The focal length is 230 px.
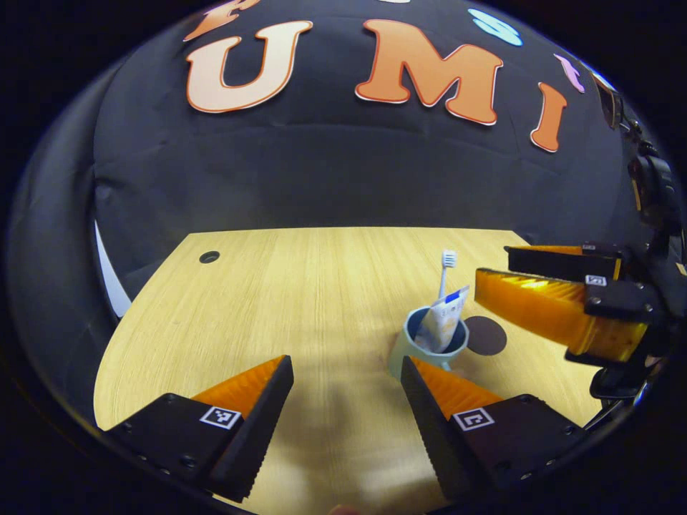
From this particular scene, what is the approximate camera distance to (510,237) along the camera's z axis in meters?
0.625

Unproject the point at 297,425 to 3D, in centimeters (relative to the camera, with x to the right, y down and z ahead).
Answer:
(-5.9, 23.5, 20.6)

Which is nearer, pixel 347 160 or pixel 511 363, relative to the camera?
pixel 511 363

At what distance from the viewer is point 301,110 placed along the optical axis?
385 mm

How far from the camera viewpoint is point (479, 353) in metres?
0.291

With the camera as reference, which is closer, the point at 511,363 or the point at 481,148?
the point at 511,363

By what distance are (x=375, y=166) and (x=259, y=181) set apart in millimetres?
275

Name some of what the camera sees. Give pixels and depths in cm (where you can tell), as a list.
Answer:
- toothpaste [441, 322]: 19.7 cm
- toothbrush [449, 260]
- cup [424, 350]: 20.5 cm

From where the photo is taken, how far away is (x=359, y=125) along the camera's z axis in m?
0.422

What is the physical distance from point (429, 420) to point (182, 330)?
403mm

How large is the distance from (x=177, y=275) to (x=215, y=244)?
0.145 m

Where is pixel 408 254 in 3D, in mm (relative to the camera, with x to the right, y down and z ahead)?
(151, -7, 518)

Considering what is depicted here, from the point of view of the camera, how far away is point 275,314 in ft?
1.195

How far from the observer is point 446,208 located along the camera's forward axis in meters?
0.587

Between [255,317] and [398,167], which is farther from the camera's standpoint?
[398,167]

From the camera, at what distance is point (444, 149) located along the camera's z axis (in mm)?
468

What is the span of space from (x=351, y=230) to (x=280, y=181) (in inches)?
9.24

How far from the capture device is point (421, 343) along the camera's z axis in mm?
230
